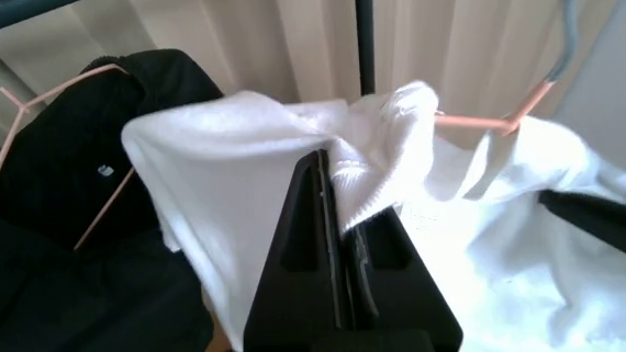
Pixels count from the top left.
point [1, 188] depth value (cm) = 30.4
distance camera to point [152, 316] (cm) = 45.0
3D dist point [48, 277] to point [152, 316] (cm) = 16.1
nearest pick (point [448, 31], point [11, 160]) = point [11, 160]
